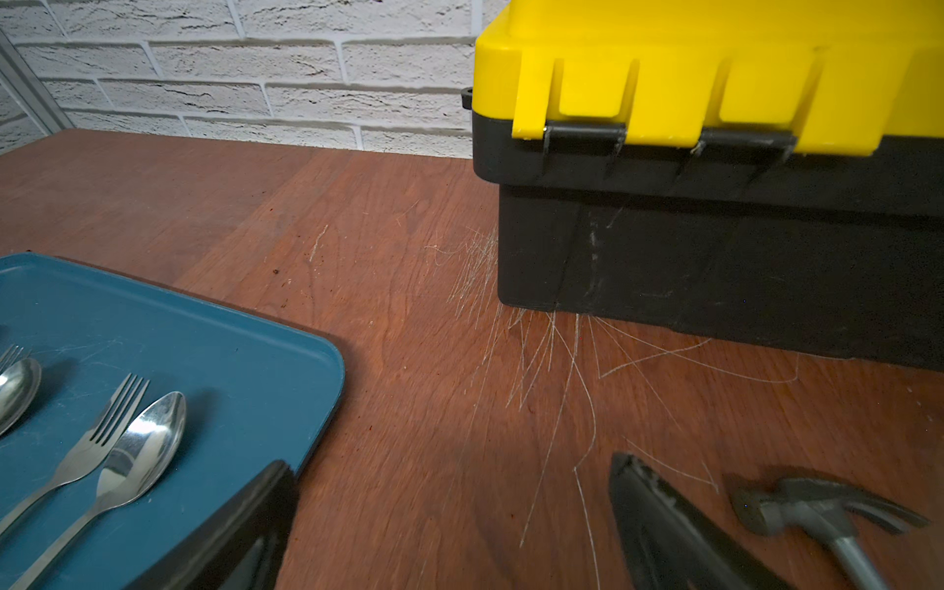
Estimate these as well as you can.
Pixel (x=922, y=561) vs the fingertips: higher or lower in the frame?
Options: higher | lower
lower

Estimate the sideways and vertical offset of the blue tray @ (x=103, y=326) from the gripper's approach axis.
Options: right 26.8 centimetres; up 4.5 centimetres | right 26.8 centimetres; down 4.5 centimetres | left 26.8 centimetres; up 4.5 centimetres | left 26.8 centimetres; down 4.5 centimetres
left 26.8 centimetres; down 4.5 centimetres

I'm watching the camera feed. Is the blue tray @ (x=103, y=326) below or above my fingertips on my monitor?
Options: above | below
above

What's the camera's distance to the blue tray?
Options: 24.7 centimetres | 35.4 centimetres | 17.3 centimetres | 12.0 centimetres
24.7 centimetres

